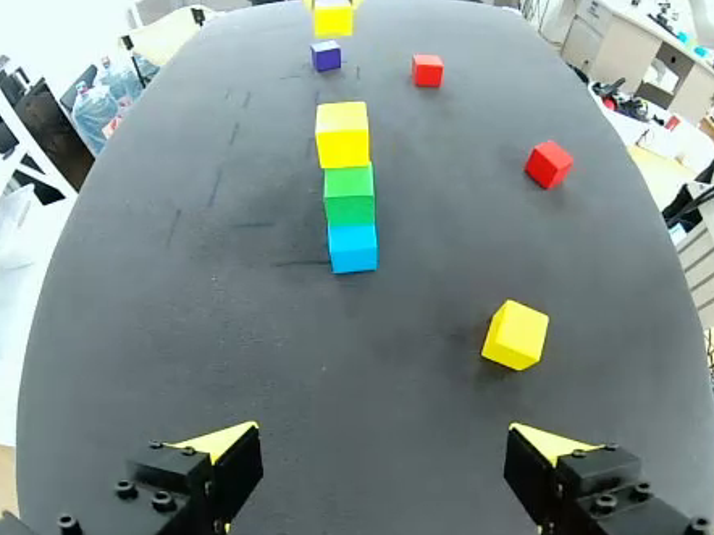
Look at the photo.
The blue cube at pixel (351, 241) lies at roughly 213 millimeters from the camera.
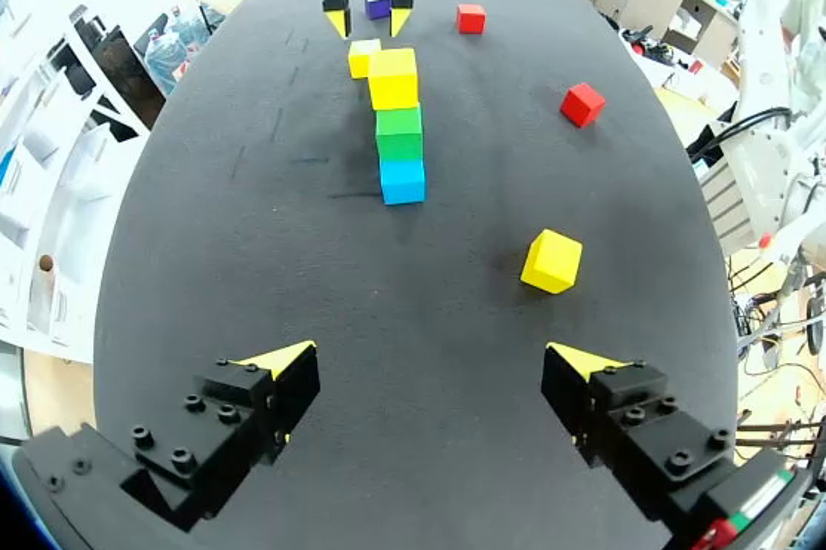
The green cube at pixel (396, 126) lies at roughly 192 millimeters from the camera.
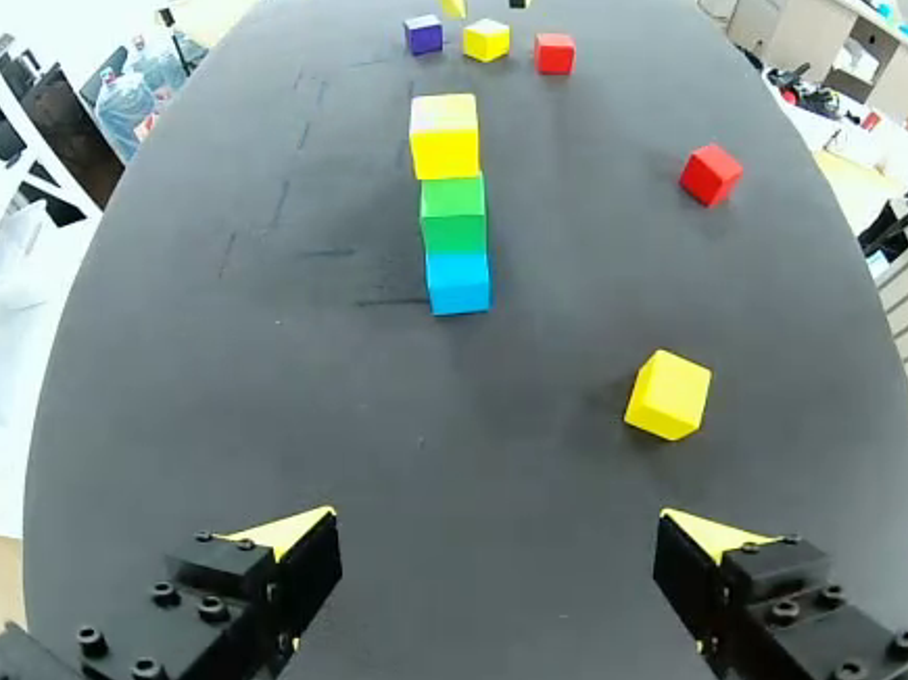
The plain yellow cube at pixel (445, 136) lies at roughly 174 millimeters from the camera.
